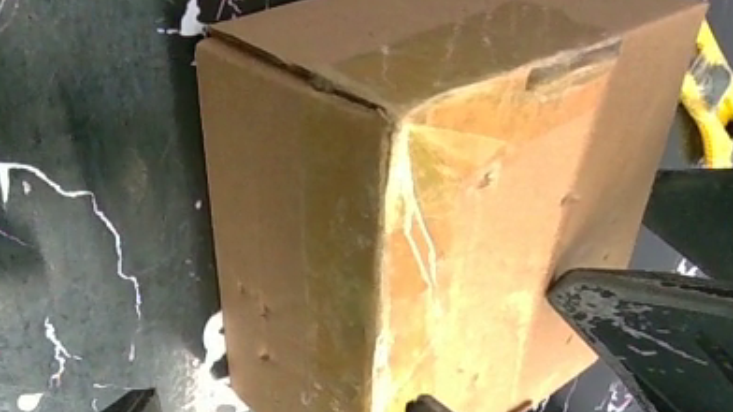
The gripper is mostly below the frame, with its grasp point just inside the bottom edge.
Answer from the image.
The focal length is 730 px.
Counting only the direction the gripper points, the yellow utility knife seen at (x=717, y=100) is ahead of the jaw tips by 19.3 centimetres.
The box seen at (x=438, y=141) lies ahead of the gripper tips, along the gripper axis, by 2.6 centimetres.
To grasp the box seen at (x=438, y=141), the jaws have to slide right.
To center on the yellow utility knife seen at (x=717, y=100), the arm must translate right.
